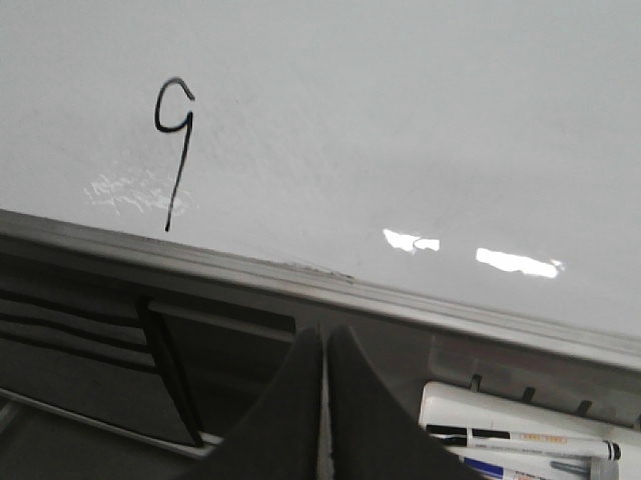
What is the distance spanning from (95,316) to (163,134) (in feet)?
0.796

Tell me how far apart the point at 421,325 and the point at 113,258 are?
0.712 ft

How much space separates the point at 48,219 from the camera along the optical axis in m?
0.367

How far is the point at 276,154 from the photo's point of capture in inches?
12.59

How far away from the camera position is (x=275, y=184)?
0.320 metres

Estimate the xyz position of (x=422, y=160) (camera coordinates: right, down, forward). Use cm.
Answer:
(5.9, -4.2, 29.5)

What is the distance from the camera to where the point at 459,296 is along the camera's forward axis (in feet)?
0.958

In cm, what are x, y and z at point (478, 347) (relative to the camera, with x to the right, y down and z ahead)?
(9.6, 7.4, 30.7)

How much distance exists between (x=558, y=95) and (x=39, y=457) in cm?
125.4

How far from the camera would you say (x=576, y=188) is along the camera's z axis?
274 mm

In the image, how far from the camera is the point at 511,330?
0.281 meters

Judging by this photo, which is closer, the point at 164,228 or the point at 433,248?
the point at 433,248

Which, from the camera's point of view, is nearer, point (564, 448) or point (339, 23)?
point (339, 23)

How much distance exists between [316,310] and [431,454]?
0.262 metres

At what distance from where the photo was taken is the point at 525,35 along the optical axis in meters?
0.279

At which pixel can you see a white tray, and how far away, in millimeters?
(463, 402), 402 millimeters

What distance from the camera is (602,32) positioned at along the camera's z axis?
0.269 metres

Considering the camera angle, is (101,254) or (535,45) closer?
(535,45)
